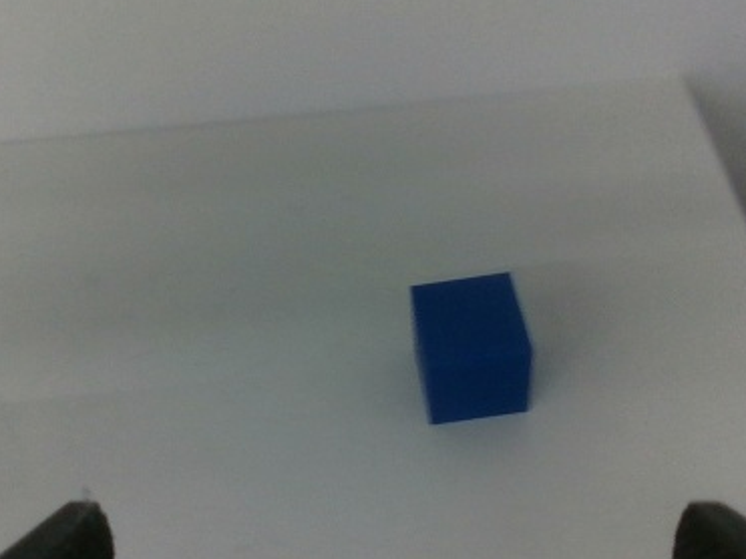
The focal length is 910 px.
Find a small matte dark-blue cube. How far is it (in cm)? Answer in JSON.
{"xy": [473, 348], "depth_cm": 41.2}
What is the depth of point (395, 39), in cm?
60.4
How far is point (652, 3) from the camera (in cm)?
58.5
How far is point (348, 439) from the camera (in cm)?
45.8
